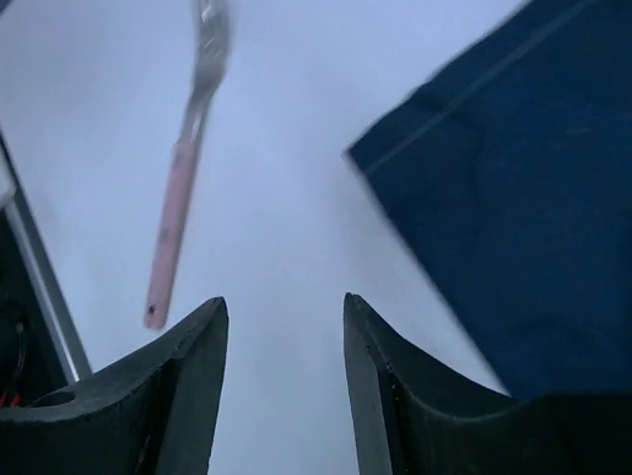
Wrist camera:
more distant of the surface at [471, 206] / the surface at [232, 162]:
surface at [232, 162]
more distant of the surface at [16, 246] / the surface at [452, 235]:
surface at [16, 246]
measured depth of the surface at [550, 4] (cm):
22
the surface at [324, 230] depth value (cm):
26
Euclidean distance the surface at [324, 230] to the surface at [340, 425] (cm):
10
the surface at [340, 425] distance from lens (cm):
24
